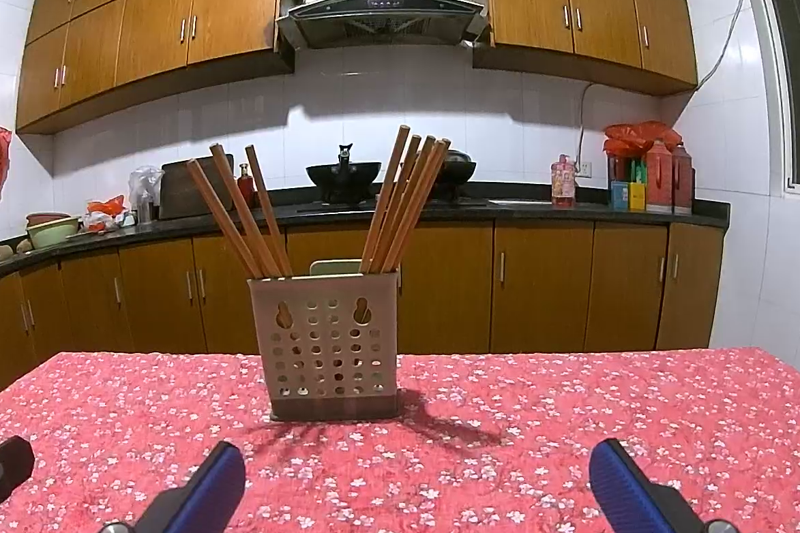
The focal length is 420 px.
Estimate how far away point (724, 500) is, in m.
0.248
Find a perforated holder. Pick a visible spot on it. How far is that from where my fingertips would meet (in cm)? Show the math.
Where the fingertips would meet: at (422, 445), depth ≈ 12.9 cm
Perforated holder: at (327, 332), depth ≈ 36.7 cm
Forward = object depth - fingertip depth = 36.7 - 12.9 = 23.8 cm
Right of the fingertips ≈ -8.3 cm
Down from the fingertips ≈ -3.4 cm
Total distance = sqrt(forward^2 + right^2 + down^2) = sqrt(23.8^2 + (-8.3)^2 + (-3.4)^2) = 25.4 cm
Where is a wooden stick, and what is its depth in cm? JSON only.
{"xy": [198, 176], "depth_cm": 27.4}
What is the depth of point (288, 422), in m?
0.391
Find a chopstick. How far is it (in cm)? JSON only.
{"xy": [258, 247], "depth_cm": 32.7}
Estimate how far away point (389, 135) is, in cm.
187.1
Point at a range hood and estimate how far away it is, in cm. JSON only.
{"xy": [384, 3], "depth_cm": 128.4}
